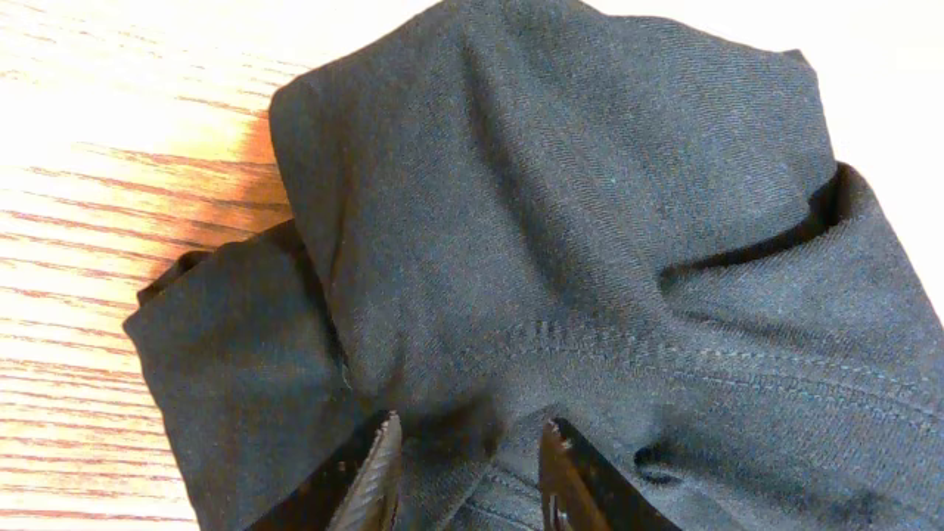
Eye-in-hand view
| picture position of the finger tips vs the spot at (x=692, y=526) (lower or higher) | higher |
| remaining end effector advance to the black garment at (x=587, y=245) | 19 mm |
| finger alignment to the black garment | right 24 mm and up 33 mm |
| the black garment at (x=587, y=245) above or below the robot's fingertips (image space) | above |
